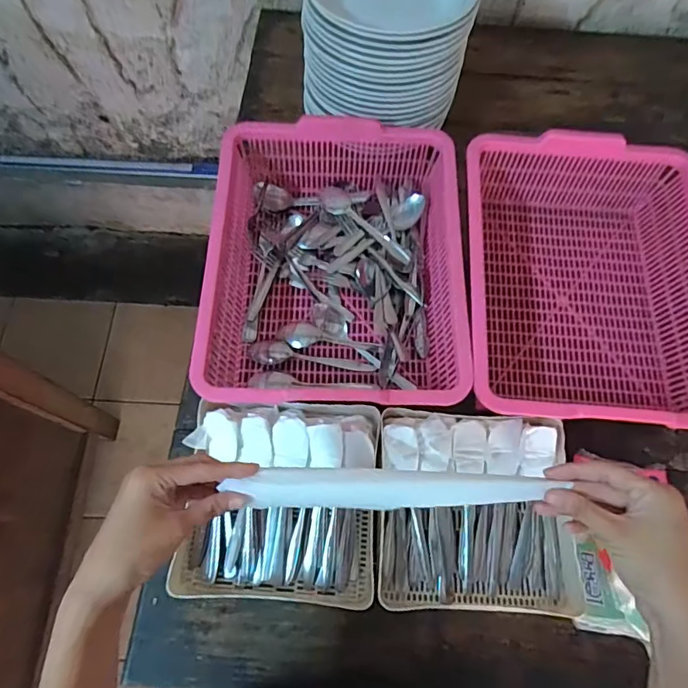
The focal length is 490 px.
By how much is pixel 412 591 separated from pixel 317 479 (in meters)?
0.260

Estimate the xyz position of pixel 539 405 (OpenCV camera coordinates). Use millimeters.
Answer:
(216, 68, 544)

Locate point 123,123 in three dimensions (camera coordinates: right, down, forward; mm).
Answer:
(-611, -611, 1369)

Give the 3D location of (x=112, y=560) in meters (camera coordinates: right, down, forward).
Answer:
(-0.150, 0.141, 0.321)

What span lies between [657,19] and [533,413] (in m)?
0.920

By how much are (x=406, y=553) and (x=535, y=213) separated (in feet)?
1.664

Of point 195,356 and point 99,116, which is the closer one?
point 195,356

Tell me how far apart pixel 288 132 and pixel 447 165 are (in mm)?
233

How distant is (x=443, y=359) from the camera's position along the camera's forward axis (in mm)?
616

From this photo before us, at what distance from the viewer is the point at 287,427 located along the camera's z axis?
56.0 centimetres

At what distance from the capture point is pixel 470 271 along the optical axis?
0.597 m

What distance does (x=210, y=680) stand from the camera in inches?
20.80

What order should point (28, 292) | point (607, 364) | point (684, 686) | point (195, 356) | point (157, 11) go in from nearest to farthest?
1. point (684, 686)
2. point (195, 356)
3. point (607, 364)
4. point (157, 11)
5. point (28, 292)

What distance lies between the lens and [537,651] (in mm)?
540

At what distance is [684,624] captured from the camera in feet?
0.969

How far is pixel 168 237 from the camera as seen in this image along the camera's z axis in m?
1.619

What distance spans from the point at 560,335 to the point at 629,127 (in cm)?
43.6

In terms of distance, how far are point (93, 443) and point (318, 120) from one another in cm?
97.6

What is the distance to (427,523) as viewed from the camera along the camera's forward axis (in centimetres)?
56.8

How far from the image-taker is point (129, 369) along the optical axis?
4.922 feet

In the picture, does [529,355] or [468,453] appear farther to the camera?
[529,355]

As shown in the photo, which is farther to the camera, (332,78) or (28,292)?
(28,292)

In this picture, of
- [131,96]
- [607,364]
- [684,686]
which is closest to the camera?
[684,686]
